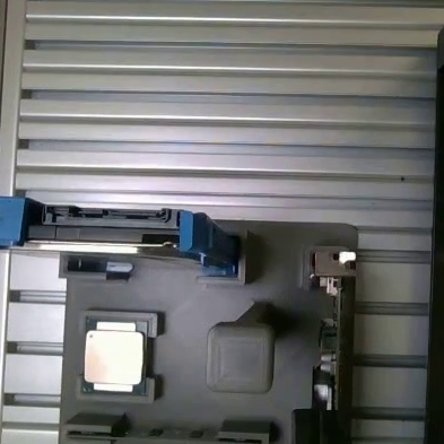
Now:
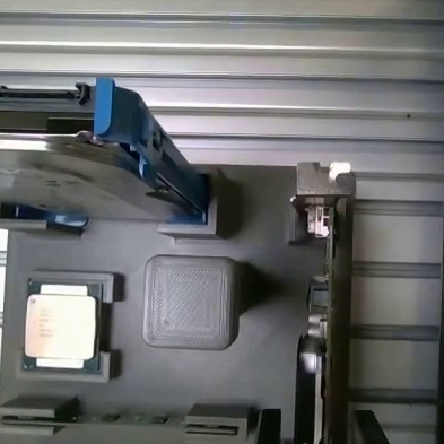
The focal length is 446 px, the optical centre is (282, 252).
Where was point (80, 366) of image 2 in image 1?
[130, 390]
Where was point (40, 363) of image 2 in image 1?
[96, 387]
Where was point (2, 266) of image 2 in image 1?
[61, 304]
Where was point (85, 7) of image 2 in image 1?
[129, 84]
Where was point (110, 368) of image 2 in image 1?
[154, 391]
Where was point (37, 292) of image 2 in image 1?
[94, 328]
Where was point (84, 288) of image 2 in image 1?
[132, 325]
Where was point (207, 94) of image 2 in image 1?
[232, 159]
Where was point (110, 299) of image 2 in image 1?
[154, 334]
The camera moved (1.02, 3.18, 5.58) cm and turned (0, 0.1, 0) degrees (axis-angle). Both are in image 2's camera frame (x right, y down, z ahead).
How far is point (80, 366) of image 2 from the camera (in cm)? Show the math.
Match in image 1: (130, 390)
Lens distortion: small
Without the rotation = (130, 390) rotated by (0, -0.1, 0) degrees = (129, 390)
Disparity in x = 129 - 80 = 49 px
Pixels from centre = 129 - 282 = -153 px
Depth = (focal length · move right - pixels from centre · move ahead) / disparity = (446 · 1.02 - (-153) · 5.58) / 49 = (454.92 - (-853.74)) / 49 = 1308.66 / 49 = 26.7 cm
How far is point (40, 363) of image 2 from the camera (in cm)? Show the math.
Match in image 1: (96, 387)
Lens distortion: small
Without the rotation = (96, 387) rotated by (0, -0.1, 0) degrees = (95, 387)
Disparity in x = 95 - 40 = 55 px
Pixels from centre = 95 - 282 = -187 px
Depth = (focal length · move right - pixels from centre · move ahead) / disparity = (446 · 1.02 - (-187) · 5.58) / 55 = (454.92 - (-1043.46)) / 55 = 1498.38 / 55 = 27.2 cm
